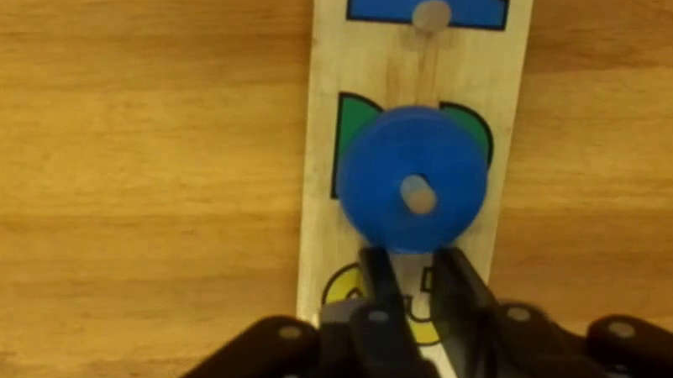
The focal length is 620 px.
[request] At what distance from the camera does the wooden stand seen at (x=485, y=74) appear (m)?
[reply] 0.172 metres.
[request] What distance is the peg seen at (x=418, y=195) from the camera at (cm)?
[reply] 16.1 centimetres.
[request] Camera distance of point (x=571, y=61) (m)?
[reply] 0.174 metres.
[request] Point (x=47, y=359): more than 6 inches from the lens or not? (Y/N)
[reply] Y.
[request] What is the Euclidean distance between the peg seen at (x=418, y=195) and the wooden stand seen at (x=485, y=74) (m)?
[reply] 0.040 metres.
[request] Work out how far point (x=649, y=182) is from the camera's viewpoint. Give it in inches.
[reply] 7.3 inches.
